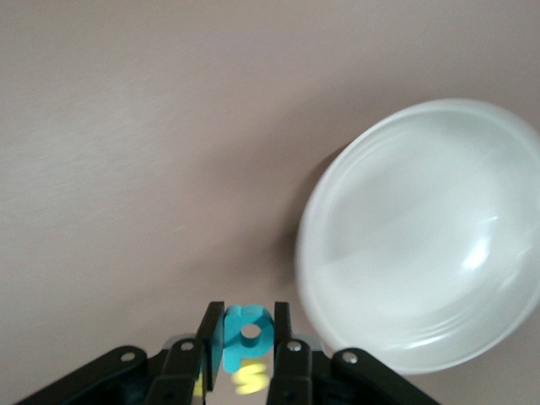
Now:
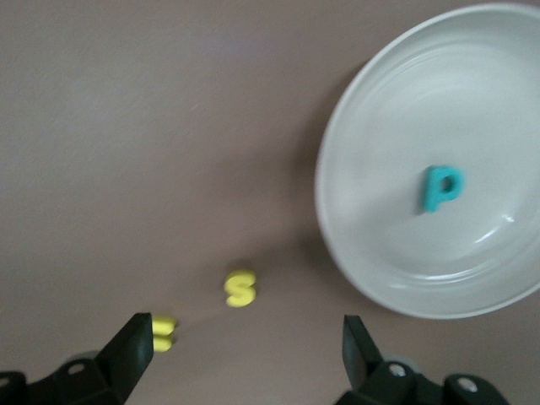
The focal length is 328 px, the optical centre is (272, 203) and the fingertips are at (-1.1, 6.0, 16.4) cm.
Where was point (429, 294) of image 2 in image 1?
[421, 348]
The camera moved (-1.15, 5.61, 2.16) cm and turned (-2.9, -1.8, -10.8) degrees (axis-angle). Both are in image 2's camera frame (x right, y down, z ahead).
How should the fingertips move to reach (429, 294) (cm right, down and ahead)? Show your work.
Match in image 1: (421, 348)
Lens distortion: small
Corrected for the turn = (421, 348) rotated by (2.9, 1.8, 10.8) degrees = (402, 356)
Shift in y = 356 - 294 = 62 px
Pixels from centre = 356 - 203 = 153 px
Depth = (focal length * move down - pixels from centre * move ahead) / shift = (328 * 5.61 - 153 * 2.16) / 62 = (1840.08 - 330.48) / 62 = 1509.6 / 62 = 24.3 cm
Right of the camera: about 11.9 cm
Down from the camera: about 6.8 cm
From the fingertips = (right, down, depth) - fingertips = (11.9, 6.8, 24.3) - (-1.1, 6.0, 16.4) = (13.0, 0.8, 7.9) cm
Between the fingers? no
